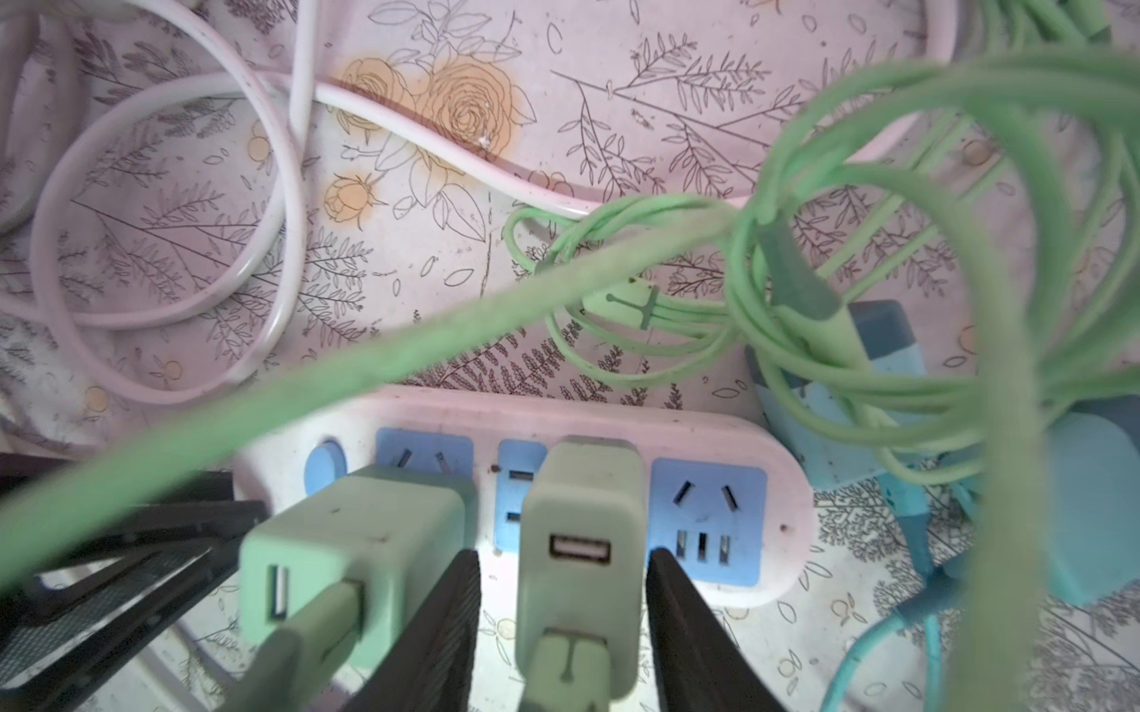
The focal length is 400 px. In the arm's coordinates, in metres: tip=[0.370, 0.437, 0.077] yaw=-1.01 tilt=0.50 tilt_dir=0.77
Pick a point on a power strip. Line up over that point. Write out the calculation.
Power strip: at (794, 511)
Where the gripper would land: (565, 577)
Error right in the image ≈ 0.065 m
Error up in the image ≈ 0.006 m
Image right, in the arm's axes = (cos(yaw), sin(yaw)) = (cos(-1.01), sin(-1.01)) = (0.532, -0.847)
Image up, in the arm's axes = (-sin(yaw), cos(yaw)) = (0.847, 0.532)
Move = error right × image right + error up × image up = 0.065 × (0.532, -0.847) + 0.006 × (0.847, 0.532) = (0.040, -0.052) m
New position = tip + move = (0.370, 0.437) + (0.040, -0.052) = (0.410, 0.385) m
Distance to move = √(0.040² + (-0.052)²) = 0.066 m
Lined up to begin with (within 0.02 m)? 0.066 ≥ 0.02, so no
